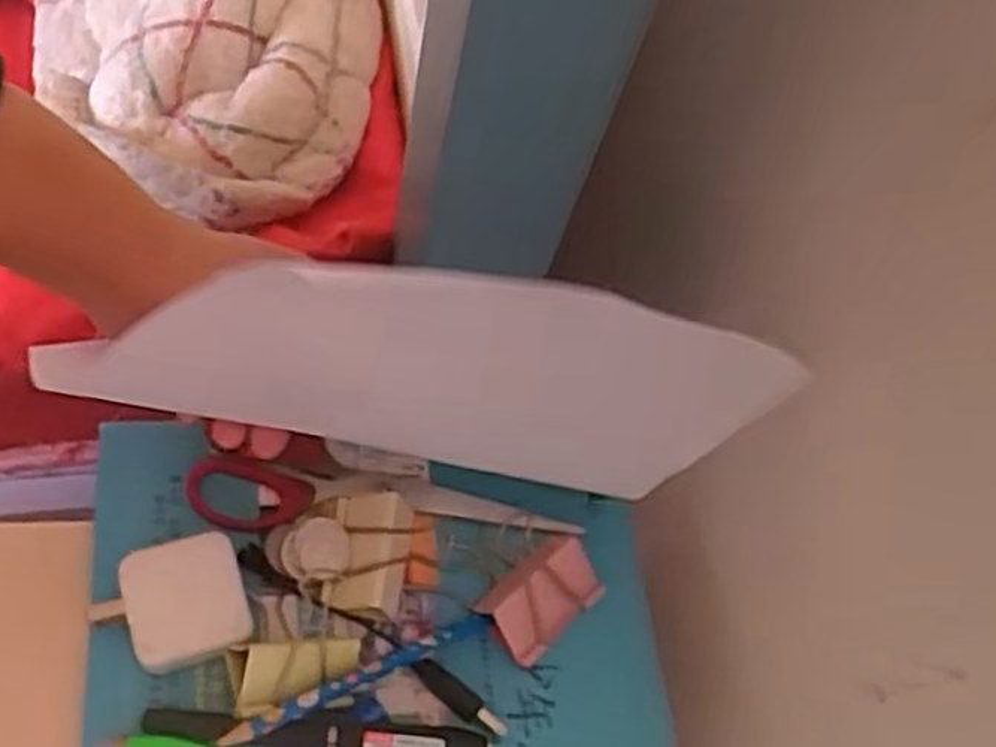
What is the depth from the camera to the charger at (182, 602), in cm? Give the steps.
Edge pixels: (89, 619), (242, 576)
True span across the line of sight: about 6.6 cm
Span in the image = sqrt((242 - 89)^2 + (619 - 576)^2) = 159 px
Focal length: about 1040 px
Depth = focal length * true span / span in the image = 1040 * 6.6 / 159 = 43.2 cm
